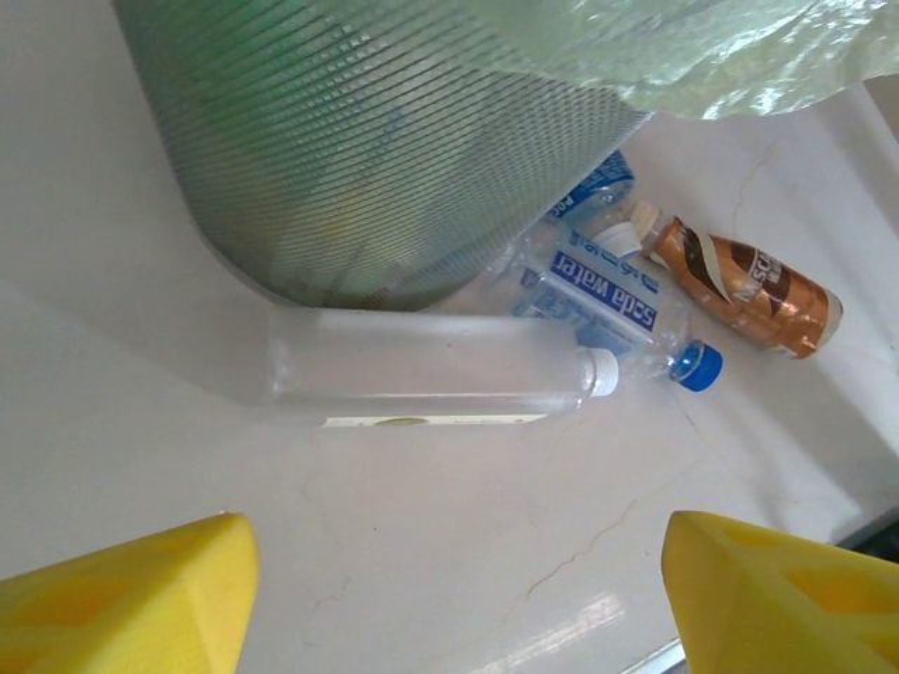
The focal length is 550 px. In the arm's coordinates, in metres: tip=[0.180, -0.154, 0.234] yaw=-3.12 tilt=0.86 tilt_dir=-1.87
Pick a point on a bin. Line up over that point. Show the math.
Bin: pixel (381, 156)
Spot straight below the gripper: (318, 543)
Gap right in the picture: about -0.007 m, after correcting for the viewing angle (in raw pixels, the point is right of the landing spot)
Gap up in the picture: about 0.114 m
Picture right, in the arm's axes = (cos(yaw), sin(yaw)) = (cos(-3.12), sin(-3.12)) = (-1.000, -0.022)
Picture up, in the arm's axes = (-sin(yaw), cos(yaw)) = (0.022, -1.000)
Move = gap right * picture right + gap up * picture up = -0.007 * (-1.000, -0.022) + 0.114 * (0.022, -1.000) = (0.010, -0.114) m
Goal = tip + move = (0.180, -0.154) + (0.010, -0.114) = (0.190, -0.268) m
Length of the move = sqrt(0.010^2 + (-0.114)^2) = 0.114 m
Lined up before the move (within 0.02 m)? 0.114 >= 0.02, so no
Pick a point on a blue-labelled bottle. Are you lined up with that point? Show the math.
Blue-labelled bottle: pixel (604, 288)
Spot straight below the gripper: (318, 543)
Gap right in the picture: about 0.153 m
Gap up in the picture: about 0.143 m
Picture right, in the arm's axes = (cos(yaw), sin(yaw)) = (cos(-3.12), sin(-3.12)) = (-1.000, -0.022)
Picture up, in the arm's axes = (-sin(yaw), cos(yaw)) = (0.022, -1.000)
Move = gap right * picture right + gap up * picture up = 0.153 * (-1.000, -0.022) + 0.143 * (0.022, -1.000) = (-0.150, -0.146) m
Goal = tip + move = (0.180, -0.154) + (-0.150, -0.146) = (0.030, -0.300) m
Length of the move = sqrt((-0.150)^2 + (-0.146)^2) = 0.209 m
Lined up (within 0.02 m)? 0.209 >= 0.02, so no
